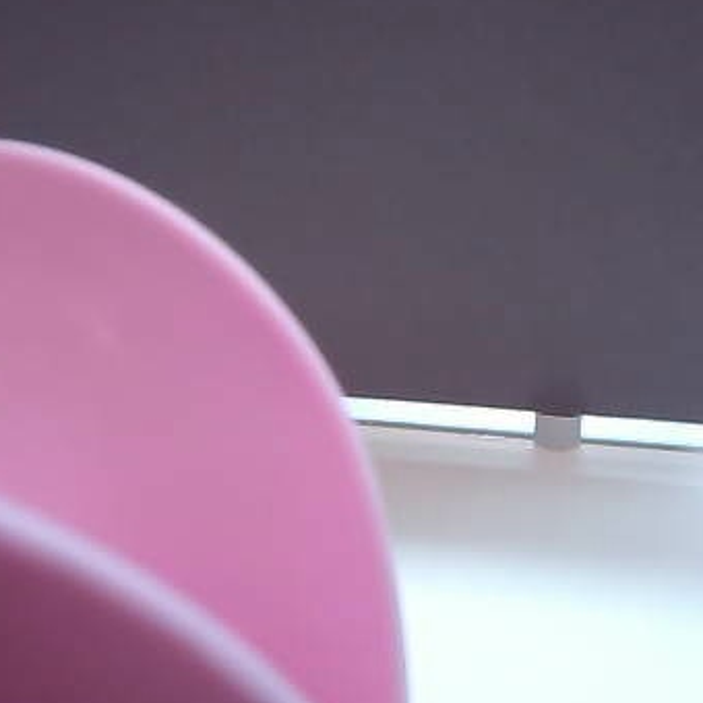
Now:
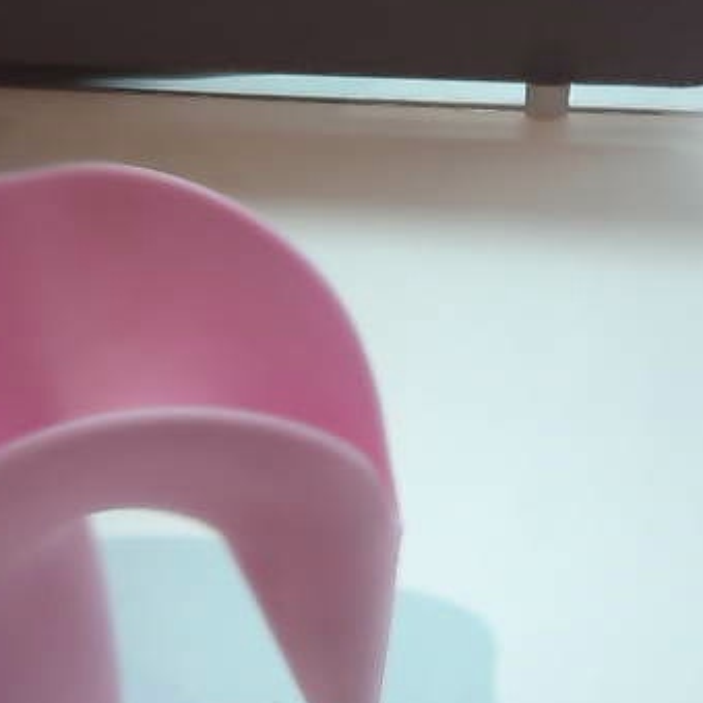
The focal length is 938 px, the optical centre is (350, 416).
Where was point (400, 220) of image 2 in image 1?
[393, 548]
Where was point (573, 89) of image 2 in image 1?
[585, 421]
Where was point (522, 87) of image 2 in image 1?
[530, 416]
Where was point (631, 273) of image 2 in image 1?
[661, 628]
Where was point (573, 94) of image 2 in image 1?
[586, 425]
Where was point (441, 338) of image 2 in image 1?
[434, 696]
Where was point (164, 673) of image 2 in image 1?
out of view
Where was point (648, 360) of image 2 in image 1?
out of view
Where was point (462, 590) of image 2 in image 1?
out of view
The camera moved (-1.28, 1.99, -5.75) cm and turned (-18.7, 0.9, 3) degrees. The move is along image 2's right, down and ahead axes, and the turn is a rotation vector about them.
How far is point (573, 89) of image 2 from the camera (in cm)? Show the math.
Match in image 1: (585, 421)
Lens distortion: small
Corrected for the turn = (585, 421) rotated by (18.7, -0.9, -3) degrees = (574, 92)
Parallax in y = 92 - 89 = 3 px, too small to triangulate
Depth ≈ 52.8 cm
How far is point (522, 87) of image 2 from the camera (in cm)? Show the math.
Match in image 1: (530, 416)
Lens distortion: small
Corrected for the turn = (530, 416) rotated by (18.7, -0.9, -3) degrees = (516, 89)
Parallax in x = 516 - 522 = -6 px, too small to triangulate
Depth ≈ 53.9 cm
